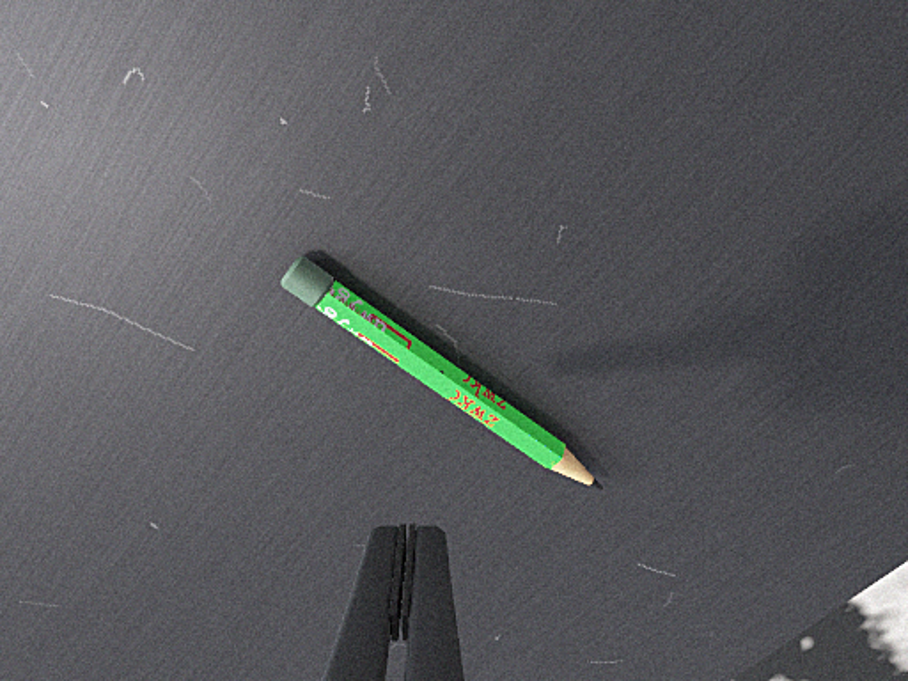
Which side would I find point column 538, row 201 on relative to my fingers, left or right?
Right.
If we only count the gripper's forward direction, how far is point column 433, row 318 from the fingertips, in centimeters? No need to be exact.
6 centimeters.
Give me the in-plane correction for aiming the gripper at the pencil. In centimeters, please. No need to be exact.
Right by 0 centimeters, up by 1 centimeter.
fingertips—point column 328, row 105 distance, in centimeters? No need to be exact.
10 centimeters.
